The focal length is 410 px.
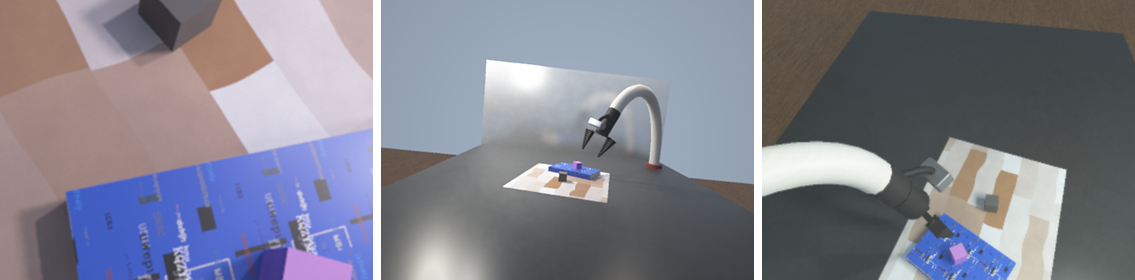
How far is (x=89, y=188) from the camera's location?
0.615 feet

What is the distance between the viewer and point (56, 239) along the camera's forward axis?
0.200 metres

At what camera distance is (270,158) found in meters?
0.206

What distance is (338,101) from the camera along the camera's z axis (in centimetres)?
24.8

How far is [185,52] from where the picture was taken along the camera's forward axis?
23.9 cm

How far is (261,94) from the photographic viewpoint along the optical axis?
0.240m

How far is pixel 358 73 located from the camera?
0.256 m

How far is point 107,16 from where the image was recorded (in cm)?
23.7

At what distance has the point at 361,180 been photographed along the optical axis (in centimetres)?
21.2
